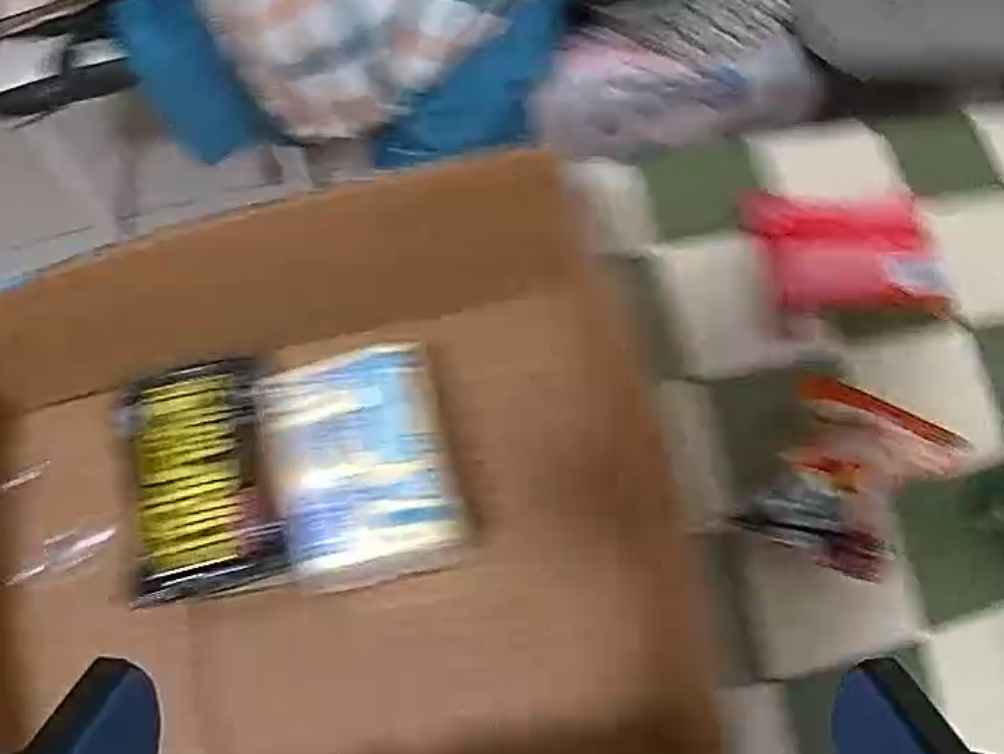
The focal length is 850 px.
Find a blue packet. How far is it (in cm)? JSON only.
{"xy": [369, 469], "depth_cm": 33.4}
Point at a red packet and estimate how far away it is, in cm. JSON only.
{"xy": [850, 252], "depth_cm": 38.3}
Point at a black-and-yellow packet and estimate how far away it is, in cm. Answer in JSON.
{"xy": [197, 484], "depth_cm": 36.6}
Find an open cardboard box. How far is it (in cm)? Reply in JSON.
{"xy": [623, 338], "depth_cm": 29.3}
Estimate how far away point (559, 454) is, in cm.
37.7
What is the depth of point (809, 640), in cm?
34.9
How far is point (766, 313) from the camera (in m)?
0.40
